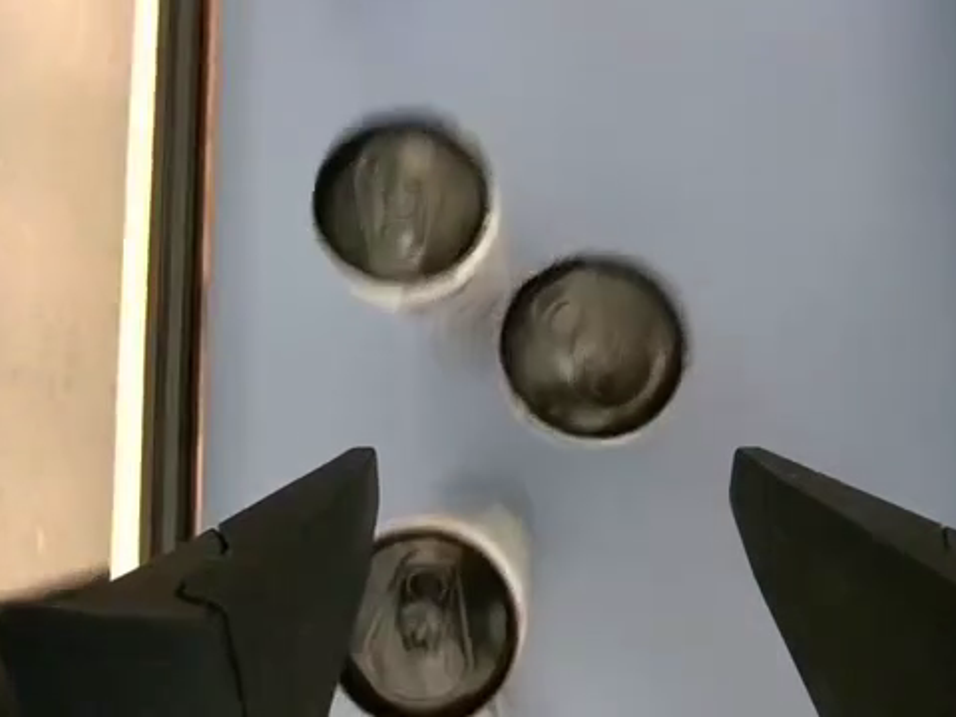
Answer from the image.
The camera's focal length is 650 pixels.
1. If the arm must approach the canned beverage near column 594, row 327 from the side without crossing over the can near column 403, row 188 in the image, should it come from the right or left?
right
2. In a left-right flipped copy of this picture, which side would the can near column 403, row 188 be on relative to the canned beverage near column 594, row 327, right or left?
right
